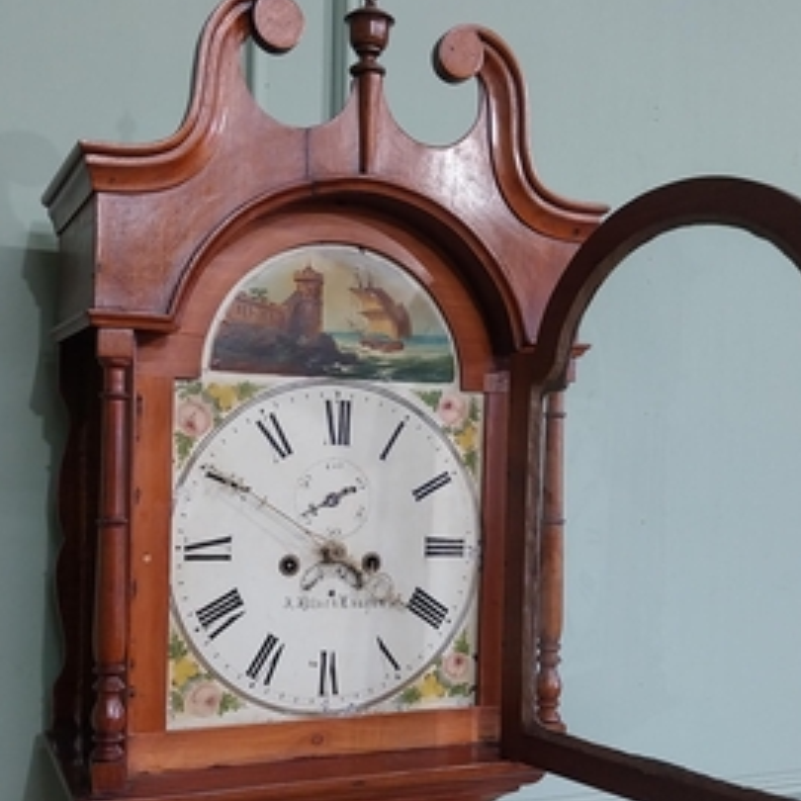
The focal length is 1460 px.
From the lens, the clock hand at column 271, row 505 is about one hundred forty-two centimetres away.
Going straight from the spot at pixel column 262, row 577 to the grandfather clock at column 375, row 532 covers twelve centimetres.
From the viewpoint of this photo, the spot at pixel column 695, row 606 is one hundred sixty-four centimetres away.
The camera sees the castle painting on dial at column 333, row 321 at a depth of one hundred forty-three centimetres.
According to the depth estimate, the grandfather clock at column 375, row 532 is one hundred forty-five centimetres from the camera.
